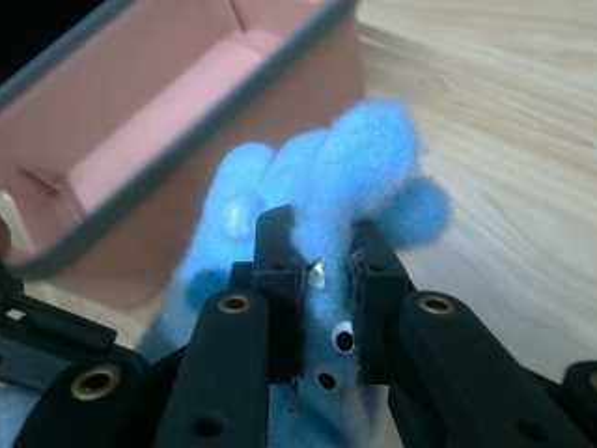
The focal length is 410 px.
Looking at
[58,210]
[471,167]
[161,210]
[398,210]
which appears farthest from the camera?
[58,210]

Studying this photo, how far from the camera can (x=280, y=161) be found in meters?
0.110

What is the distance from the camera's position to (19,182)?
0.315 meters

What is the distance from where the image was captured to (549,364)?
0.188 metres

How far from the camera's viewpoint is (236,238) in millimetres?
96

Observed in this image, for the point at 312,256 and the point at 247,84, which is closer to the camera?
the point at 312,256

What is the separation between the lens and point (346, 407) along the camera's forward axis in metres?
0.078

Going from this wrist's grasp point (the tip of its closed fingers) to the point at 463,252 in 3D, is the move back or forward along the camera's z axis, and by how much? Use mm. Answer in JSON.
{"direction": "forward", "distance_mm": 111}

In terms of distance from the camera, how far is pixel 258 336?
6.3 cm

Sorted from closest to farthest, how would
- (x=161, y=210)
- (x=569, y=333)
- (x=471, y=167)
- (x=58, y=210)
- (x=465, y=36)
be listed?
(x=569, y=333) < (x=161, y=210) < (x=471, y=167) < (x=465, y=36) < (x=58, y=210)

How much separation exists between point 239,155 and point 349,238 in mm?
47

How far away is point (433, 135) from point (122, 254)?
206 mm

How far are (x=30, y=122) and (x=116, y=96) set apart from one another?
0.239 ft

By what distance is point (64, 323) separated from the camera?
0.094 metres

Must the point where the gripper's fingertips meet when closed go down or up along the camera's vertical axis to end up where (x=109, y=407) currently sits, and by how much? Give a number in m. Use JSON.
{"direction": "down", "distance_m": 0.017}

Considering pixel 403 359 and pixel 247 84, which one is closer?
pixel 403 359

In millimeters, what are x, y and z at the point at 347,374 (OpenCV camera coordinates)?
(9, 29, 79)

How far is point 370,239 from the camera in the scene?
3.32 inches

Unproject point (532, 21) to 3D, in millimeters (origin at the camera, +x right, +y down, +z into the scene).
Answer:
(162, -141, 291)

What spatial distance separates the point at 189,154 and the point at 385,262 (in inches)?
6.16

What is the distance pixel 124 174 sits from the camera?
1.099 feet

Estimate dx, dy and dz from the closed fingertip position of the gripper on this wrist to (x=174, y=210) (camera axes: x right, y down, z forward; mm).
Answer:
(-73, -14, 118)

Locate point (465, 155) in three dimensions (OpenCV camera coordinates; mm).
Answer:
(101, -41, 253)

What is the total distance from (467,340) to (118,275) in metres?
0.214

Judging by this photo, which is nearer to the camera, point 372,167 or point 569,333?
point 372,167

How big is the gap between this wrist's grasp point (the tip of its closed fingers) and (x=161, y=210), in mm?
136
